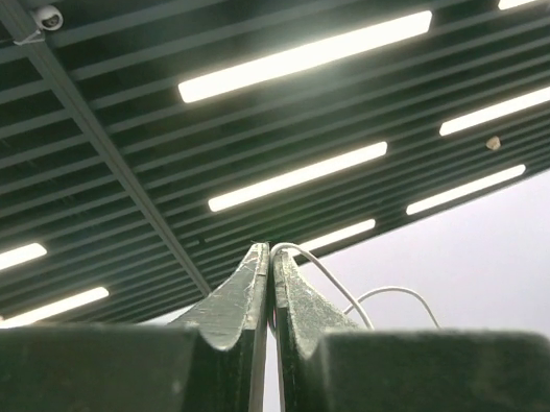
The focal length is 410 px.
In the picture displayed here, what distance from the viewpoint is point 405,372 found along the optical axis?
32 millimetres

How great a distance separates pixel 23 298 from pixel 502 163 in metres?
3.634

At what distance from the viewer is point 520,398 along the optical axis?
1.19 inches

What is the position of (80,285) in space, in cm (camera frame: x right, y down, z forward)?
(-123.0, 50.3, 258.1)

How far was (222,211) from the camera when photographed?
8.325 feet

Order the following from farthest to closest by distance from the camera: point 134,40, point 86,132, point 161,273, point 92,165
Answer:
point 161,273 → point 92,165 → point 86,132 → point 134,40

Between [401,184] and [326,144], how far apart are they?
96.3 cm

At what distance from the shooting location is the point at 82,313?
2833 mm

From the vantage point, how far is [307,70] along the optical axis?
6.062ft

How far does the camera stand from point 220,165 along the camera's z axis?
84.48 inches

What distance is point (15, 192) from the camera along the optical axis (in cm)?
187.2

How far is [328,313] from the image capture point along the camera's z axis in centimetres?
8.5

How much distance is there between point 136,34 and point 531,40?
2.109m

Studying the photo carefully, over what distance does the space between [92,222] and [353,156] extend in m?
1.543

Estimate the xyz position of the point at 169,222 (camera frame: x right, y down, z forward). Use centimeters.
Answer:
(-62.3, 9.9, 242.3)

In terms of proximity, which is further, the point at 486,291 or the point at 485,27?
the point at 485,27

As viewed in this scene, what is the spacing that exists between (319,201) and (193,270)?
998mm

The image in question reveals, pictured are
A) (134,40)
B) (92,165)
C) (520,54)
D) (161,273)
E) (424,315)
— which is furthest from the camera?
(161,273)

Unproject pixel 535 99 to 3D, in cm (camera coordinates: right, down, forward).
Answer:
(175.6, -71.6, 272.0)

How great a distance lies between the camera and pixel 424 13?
1794 mm

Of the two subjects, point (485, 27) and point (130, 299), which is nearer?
point (485, 27)

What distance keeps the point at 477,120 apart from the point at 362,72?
1167 mm

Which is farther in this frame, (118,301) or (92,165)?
(118,301)
